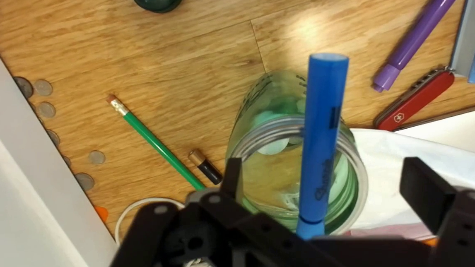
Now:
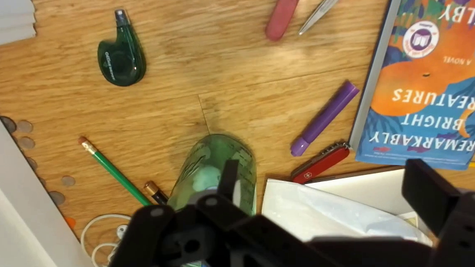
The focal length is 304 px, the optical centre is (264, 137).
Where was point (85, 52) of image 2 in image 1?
out of view
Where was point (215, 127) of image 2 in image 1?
[273, 64]
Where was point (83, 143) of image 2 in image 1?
[113, 102]
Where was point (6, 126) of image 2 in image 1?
[21, 89]
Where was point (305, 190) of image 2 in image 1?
[396, 139]
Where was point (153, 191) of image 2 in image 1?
[200, 162]
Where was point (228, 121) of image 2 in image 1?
[290, 53]
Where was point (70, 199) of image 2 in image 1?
[100, 182]
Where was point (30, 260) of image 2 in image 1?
[55, 259]
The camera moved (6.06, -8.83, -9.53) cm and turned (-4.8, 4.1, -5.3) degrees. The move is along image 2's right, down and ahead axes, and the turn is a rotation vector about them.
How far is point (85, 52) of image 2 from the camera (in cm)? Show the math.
Match in image 1: out of view, so can't triangulate
Depth ≈ 35.8 cm
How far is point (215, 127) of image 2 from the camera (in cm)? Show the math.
Match in image 1: (273, 64)
Lens distortion: small
With the camera's turn undone = (273, 64) rotated by (4.8, -4.1, 5.3) degrees = (259, 37)
Shift in y = 37 - 127 = -90 px
Pixels from centre = 37 - 137 = -100 px
Depth = (focal length · move down - pixels from centre · move ahead) / shift = (304 · (-8.83) - (-100) · (-9.53)) / (-90) = (-2684.32 - 953) / (-90) = -3637.32 / (-90) = 40.4 cm
